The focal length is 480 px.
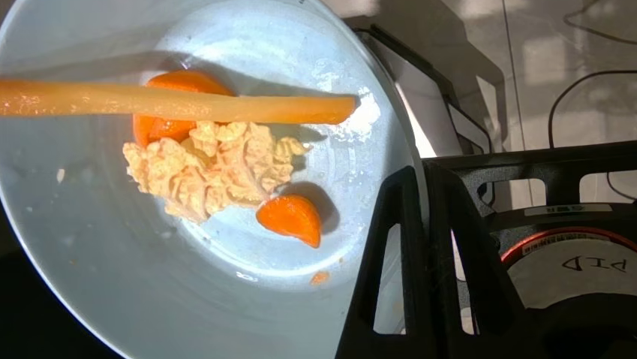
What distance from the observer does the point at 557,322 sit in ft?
0.49

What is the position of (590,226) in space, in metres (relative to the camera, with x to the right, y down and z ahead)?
(0.122, 0.021, 0.203)

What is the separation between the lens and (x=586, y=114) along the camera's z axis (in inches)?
38.84

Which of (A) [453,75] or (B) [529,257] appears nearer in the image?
(B) [529,257]

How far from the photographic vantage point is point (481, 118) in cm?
106.1

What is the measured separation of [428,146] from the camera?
835 mm

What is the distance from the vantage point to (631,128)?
966 millimetres

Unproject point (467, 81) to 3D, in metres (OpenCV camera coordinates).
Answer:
(0.326, -0.215, 1.040)

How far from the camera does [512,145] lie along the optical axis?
1060 mm

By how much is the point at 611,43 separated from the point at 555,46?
0.356 ft

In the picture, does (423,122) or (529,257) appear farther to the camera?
(423,122)

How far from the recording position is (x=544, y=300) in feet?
0.53

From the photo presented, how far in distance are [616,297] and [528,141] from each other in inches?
38.42

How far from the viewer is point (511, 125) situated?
1.04 meters

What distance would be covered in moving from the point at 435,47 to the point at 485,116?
18.9cm

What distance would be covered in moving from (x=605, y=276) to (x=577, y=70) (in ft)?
3.11

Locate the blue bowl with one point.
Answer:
[124,288]

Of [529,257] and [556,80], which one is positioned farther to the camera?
[556,80]
